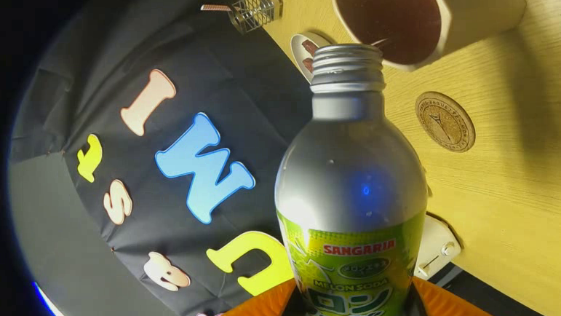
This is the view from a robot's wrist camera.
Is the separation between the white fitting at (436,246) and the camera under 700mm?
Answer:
yep
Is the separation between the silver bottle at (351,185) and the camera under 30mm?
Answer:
nope
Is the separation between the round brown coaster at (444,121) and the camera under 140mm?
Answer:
nope
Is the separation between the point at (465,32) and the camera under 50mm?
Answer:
nope
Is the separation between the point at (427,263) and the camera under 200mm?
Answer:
nope
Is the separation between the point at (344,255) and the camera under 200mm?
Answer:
yep
